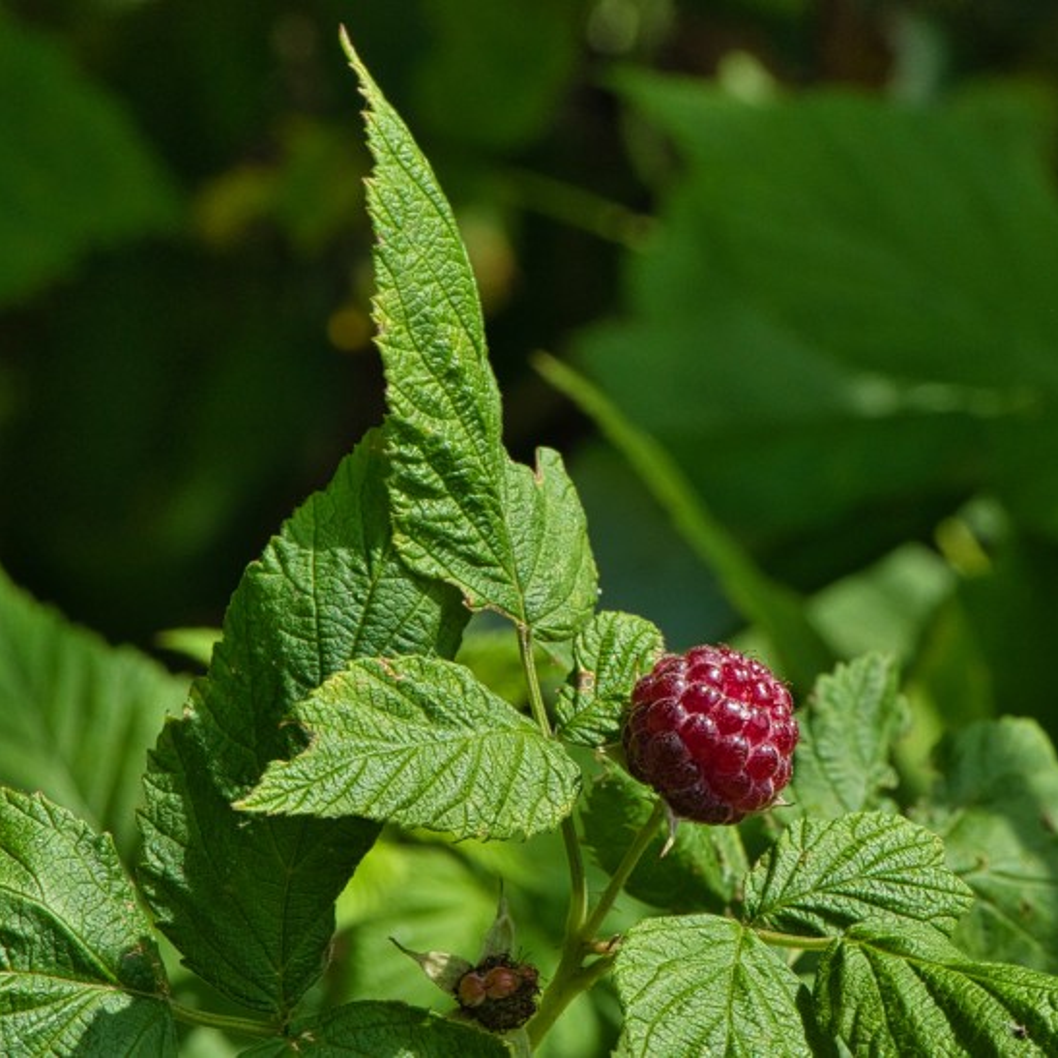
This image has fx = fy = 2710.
Q: is the red raspberry @ <710, 734> further away than 6.2 inches from cam
Options: Yes | No
A: Yes
Q: At what distance from the camera does the green stem @ <567, 822> appear?
Options: 10.0 inches | 4.9 inches | 2.4 inches | 20.4 inches
A: 10.0 inches
Q: How far away does the spot at pixel <610, 658> sit from the point where this was shot?
Options: 10.2 inches | 7.0 inches
A: 10.2 inches
Q: Report the point-to-point distance between the red raspberry @ <710, 734> and the green stem @ <567, 822>.
Options: 0.7 inches | 1.3 inches | 2.5 inches
A: 0.7 inches
Q: Compute the depth of the compound leaf @ <457, 411> in camera coordinates.
Options: 14.1 inches | 9.9 inches
A: 9.9 inches
